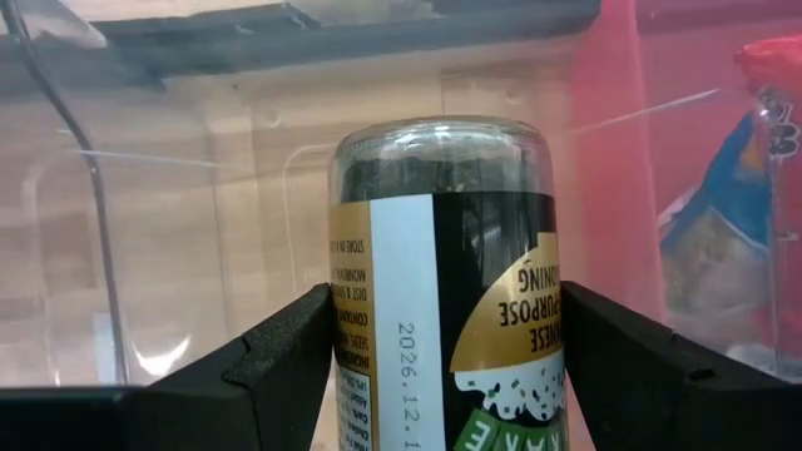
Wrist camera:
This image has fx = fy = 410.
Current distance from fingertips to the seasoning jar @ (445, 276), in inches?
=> 1.1
